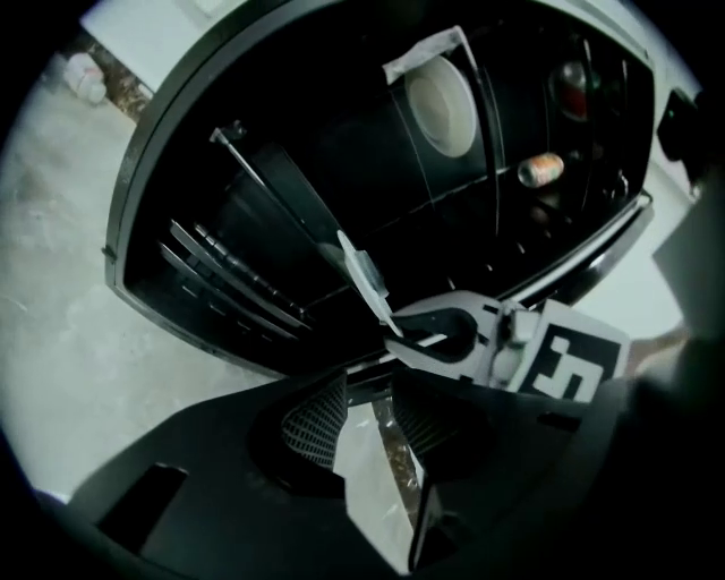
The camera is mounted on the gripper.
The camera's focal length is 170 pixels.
> In three-dimensional space, how far apart are point (467, 372) and point (502, 340)? Give it in cm. Just the number.
3.8
> In three-dimensional space, how far apart are point (434, 305) and point (278, 145)? Give it in cm. Just the number.
27.4
> In three-dimensional space, how far apart are point (231, 259) and point (446, 293)? Give it in cm. Just the number.
34.3
> I want to know how far point (446, 293) is from the camera. Give it in cm. Just the number.
16.9
> Determine whether point (502, 340) or point (231, 259) is closer to the camera.
point (502, 340)
> Give me the difference in range between point (278, 145) and point (512, 308), the first being farther. Give it in cm. Just the number.
5.8
